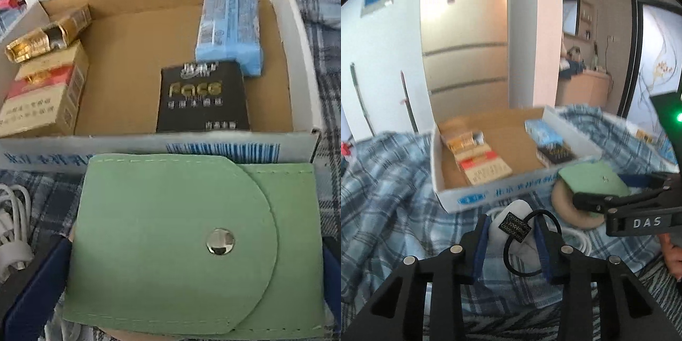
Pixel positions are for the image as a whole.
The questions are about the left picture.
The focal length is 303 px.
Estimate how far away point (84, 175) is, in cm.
17.1
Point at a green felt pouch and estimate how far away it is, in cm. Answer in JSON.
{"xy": [161, 244], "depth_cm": 10.4}
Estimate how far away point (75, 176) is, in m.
0.171
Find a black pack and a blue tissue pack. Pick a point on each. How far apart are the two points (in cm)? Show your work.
Black pack: at (202, 99), depth ≈ 15.6 cm
Blue tissue pack: at (230, 32), depth ≈ 18.2 cm
Offset in the image plane ≈ 5.4 cm
Depth offset = 18.2 - 15.6 = 2.6 cm
Distance = √(offset in the image plane² + depth offset²) = √(5.4² + 2.6²) = 6.0 cm
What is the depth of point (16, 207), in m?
0.152
